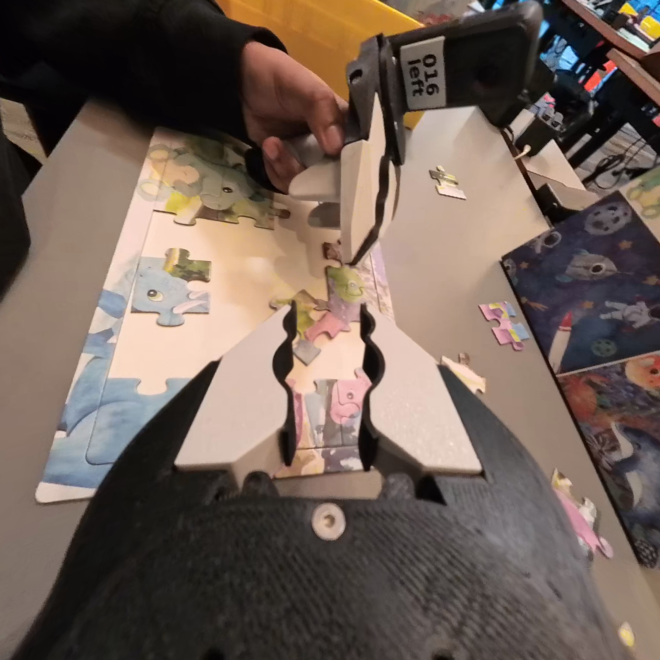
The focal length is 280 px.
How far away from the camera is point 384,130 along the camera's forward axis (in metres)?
0.18

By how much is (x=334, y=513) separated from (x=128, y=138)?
32.8 centimetres

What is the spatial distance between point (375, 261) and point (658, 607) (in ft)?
1.12

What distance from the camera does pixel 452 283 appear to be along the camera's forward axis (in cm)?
29.3

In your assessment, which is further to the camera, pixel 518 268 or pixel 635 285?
pixel 518 268

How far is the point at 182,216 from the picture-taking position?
0.732 feet

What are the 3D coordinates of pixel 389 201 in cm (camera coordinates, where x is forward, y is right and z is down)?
(18.9, 4.0, -8.8)

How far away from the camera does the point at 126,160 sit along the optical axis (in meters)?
0.23

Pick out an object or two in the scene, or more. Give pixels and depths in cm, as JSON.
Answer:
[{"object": "picture board", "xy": [589, 285], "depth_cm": 26.5}, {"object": "yellow bin", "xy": [321, 32], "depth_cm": 32.9}, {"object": "puzzle tray", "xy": [232, 271], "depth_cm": 21.7}]

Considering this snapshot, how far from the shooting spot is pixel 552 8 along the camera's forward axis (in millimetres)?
1884

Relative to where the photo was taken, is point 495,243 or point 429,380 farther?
point 495,243

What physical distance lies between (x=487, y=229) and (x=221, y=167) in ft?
1.07

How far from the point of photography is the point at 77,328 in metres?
0.17

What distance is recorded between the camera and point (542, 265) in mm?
300

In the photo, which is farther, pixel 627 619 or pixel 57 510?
pixel 627 619

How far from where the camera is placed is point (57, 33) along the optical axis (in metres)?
0.22

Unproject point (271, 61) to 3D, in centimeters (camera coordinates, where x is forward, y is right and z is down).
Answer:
(19.6, -4.2, -19.0)

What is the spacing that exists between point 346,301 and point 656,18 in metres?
6.57
